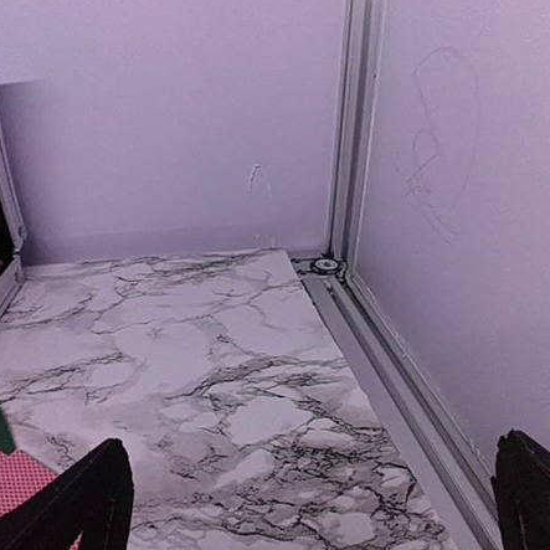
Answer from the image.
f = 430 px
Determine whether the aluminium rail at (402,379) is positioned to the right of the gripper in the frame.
yes
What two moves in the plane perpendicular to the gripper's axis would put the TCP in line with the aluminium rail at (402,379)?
7.9 cm to the right / 16.7 cm down
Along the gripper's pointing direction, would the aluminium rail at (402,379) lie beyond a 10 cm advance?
yes
